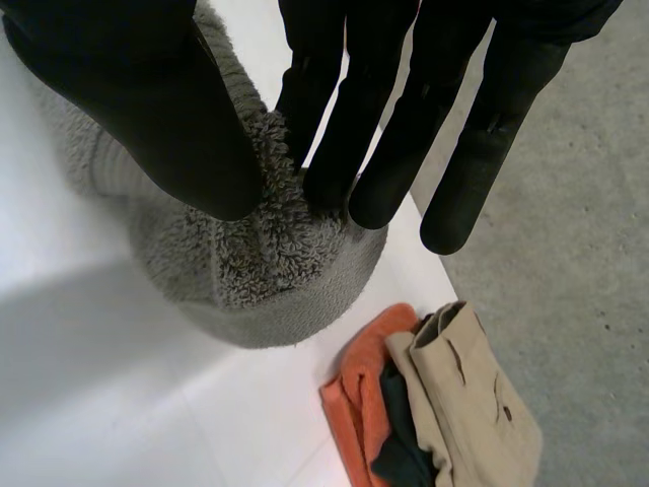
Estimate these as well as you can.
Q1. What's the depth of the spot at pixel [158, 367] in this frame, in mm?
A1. 312 mm

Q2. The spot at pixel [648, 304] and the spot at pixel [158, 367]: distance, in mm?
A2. 658 mm

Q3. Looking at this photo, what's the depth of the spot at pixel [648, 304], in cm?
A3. 57.5 cm

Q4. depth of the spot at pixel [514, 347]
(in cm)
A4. 71.1 cm

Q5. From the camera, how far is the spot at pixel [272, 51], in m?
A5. 0.552 m

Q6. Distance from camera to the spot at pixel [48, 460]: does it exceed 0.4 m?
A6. No

